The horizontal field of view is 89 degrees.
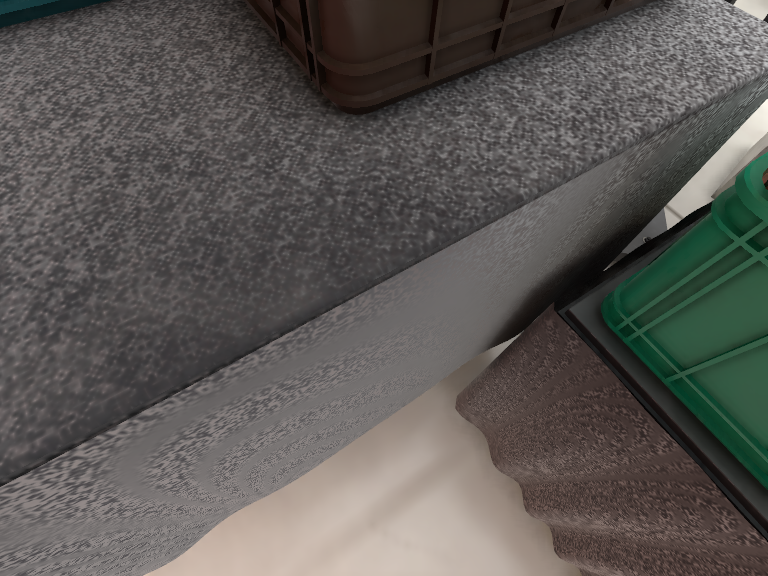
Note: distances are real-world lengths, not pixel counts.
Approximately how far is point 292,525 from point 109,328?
771 mm

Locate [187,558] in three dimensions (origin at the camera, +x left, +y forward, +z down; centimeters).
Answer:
(39.6, 78.2, 54.5)

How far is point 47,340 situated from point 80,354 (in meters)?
0.021

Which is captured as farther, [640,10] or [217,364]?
[640,10]

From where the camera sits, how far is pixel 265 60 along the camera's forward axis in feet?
1.072

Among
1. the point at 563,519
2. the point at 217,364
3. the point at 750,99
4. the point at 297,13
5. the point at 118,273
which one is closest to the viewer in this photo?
the point at 217,364

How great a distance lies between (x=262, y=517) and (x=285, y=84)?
2.762 feet

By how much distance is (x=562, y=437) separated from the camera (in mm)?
565

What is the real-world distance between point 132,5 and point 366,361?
1.298 ft

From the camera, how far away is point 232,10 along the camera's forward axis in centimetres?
36.3

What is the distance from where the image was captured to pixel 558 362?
49.7cm

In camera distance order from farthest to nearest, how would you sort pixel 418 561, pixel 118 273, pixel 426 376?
pixel 418 561 → pixel 426 376 → pixel 118 273

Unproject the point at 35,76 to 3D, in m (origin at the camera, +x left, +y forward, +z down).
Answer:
(0.278, 0.310, -0.169)

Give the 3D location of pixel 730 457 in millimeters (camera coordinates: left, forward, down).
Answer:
(-340, 381, 167)

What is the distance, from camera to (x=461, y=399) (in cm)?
86.7

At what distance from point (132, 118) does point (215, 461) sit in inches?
10.70

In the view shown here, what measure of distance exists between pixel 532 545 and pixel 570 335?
60.4 cm

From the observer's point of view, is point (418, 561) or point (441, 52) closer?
point (441, 52)

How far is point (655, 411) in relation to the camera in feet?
1.353

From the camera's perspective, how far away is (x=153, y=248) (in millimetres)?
234

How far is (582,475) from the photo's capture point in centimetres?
58.3

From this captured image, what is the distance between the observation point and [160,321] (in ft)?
0.693
